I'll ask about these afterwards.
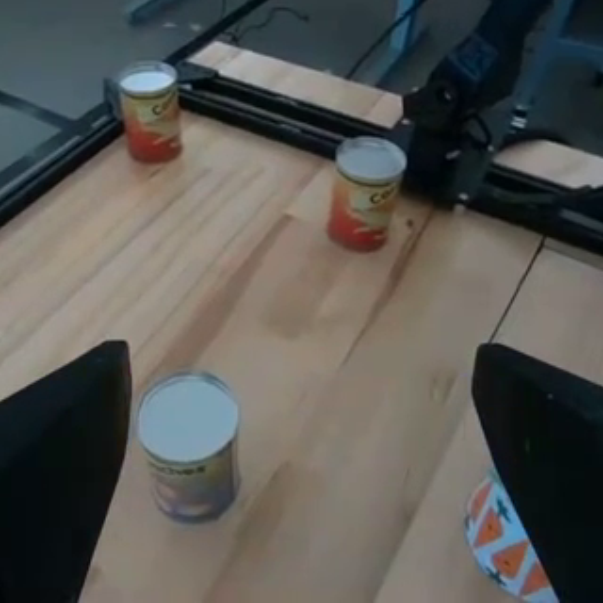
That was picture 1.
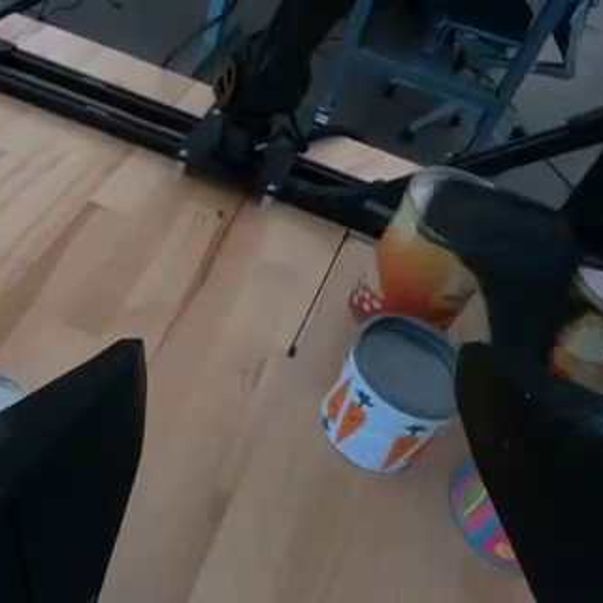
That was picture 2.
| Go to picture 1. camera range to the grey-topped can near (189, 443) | 39 cm |
